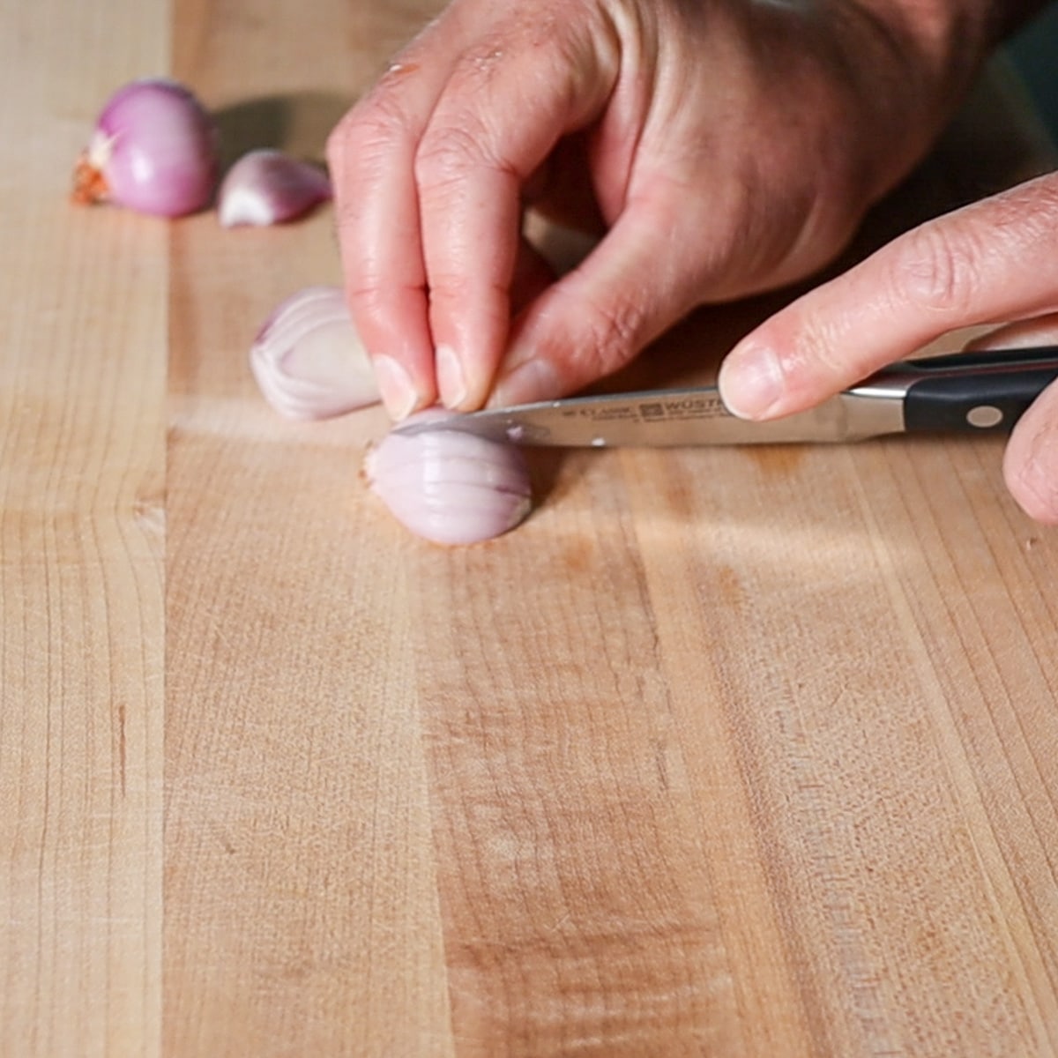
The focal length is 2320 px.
<question>length the silver knife blade @ (677, 419) please
[A] 5 cm [B] 3 cm [C] 1 cm [D] 10 cm</question>
<answer>D</answer>
<question>Camera distance of the silver knife blade @ (677, 419)?
[A] 98 cm [B] 47 cm [C] 23 cm</question>
<answer>B</answer>
